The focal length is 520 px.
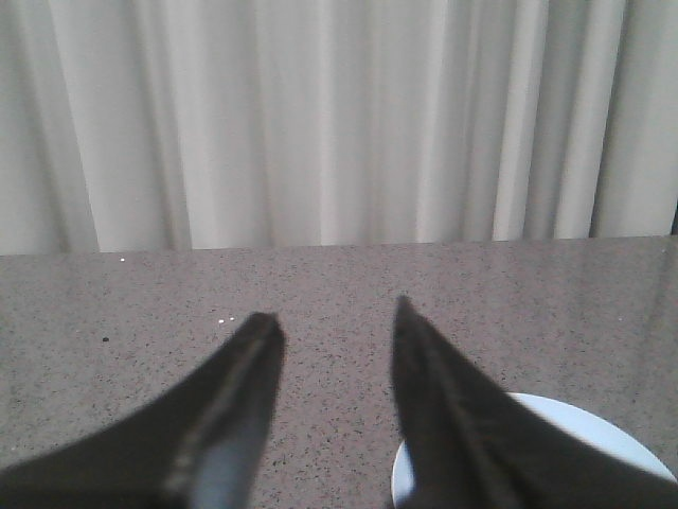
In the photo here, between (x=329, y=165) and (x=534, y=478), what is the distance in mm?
638

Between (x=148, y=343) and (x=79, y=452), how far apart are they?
0.502 meters

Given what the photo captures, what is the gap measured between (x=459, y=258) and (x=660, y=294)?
0.227 meters

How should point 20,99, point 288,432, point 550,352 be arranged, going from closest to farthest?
point 288,432
point 550,352
point 20,99

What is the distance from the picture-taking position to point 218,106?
25.95 inches

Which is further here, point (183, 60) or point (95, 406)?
point (183, 60)

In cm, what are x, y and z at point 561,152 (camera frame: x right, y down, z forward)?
(29.5, -10.5, 69.5)

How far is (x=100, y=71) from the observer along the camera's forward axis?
0.646m

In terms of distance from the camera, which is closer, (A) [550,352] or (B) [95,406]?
(B) [95,406]

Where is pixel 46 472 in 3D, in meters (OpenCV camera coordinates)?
(-0.034, 0.028, 0.061)

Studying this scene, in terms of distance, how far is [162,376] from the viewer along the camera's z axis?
0.482m

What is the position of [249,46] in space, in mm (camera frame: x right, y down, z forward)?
(-112, -229, 647)

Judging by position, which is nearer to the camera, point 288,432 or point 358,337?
point 288,432

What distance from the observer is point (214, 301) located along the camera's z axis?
0.603 metres

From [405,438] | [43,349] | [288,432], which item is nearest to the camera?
[405,438]

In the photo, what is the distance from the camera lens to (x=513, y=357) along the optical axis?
0.491 m

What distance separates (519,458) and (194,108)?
2.130ft

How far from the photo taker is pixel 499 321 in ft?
1.792

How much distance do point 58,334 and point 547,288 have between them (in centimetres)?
54.1

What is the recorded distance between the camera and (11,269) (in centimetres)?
69.6

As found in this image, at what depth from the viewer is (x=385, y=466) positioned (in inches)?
14.95

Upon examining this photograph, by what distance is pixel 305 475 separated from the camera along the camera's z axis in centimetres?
37.5

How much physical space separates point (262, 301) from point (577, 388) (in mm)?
335
